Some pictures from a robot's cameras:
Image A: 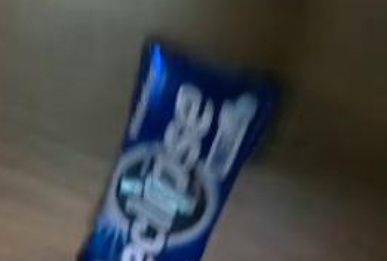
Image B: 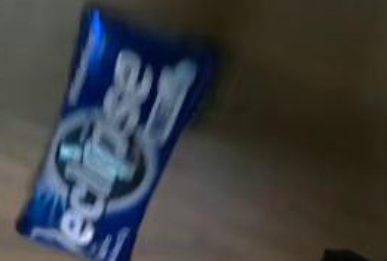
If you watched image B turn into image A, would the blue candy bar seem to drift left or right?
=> right
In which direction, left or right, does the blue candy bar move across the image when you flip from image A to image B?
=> left
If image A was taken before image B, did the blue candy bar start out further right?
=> yes
